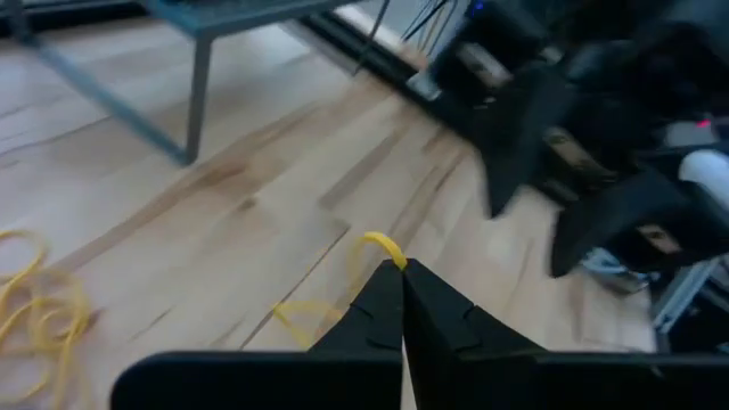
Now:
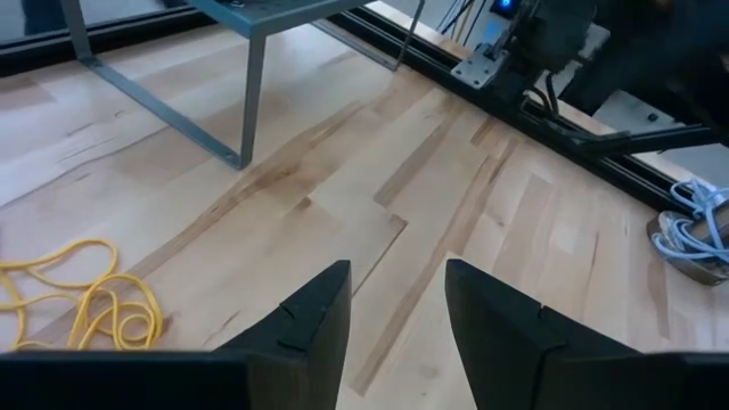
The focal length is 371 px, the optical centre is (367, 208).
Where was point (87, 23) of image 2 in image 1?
[25, 1]
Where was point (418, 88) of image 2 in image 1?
[376, 93]
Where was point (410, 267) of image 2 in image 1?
[348, 271]
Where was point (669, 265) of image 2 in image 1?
[590, 279]
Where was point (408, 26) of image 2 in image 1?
[368, 32]
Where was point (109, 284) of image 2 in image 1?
[32, 278]
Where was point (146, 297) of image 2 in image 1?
[71, 293]
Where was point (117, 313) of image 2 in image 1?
[38, 309]
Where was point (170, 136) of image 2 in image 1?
[111, 126]
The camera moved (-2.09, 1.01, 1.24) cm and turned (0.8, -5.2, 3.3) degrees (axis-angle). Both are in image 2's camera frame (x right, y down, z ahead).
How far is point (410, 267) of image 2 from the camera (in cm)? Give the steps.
Same point in image 1: (348, 271)
Lens distortion: small
Corrected for the turn = (348, 271) rotated by (-0.8, 5.2, -3.3) degrees = (385, 276)
Disparity in x = 385 − 410 = -25 px
Pixels from centre = 385 − 367 = 18 px
Depth = (focal length × move right − pixels from centre × move ahead) / disparity = (371 × (-2.09) − 18 × 1.24) / (-25) = (-775.39 − 22.32) / (-25) = -797.71 / (-25) = 31.9 cm
